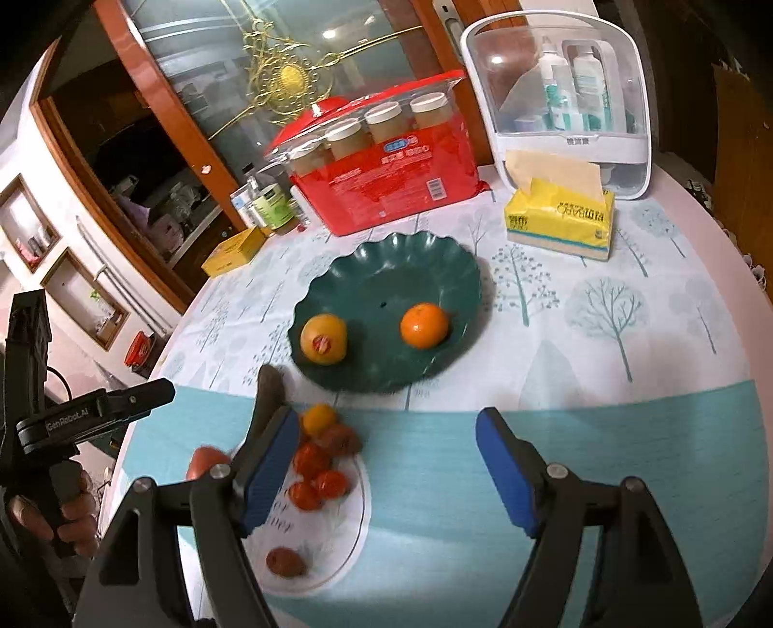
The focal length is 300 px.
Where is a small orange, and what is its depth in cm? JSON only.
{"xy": [425, 323], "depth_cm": 27.3}
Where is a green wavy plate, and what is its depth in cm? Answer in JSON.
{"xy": [368, 286], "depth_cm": 39.0}
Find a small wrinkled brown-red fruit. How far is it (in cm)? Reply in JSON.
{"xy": [283, 561], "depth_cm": 18.6}
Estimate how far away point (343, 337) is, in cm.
31.1
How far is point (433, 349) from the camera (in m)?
0.278
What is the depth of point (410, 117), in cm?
34.5
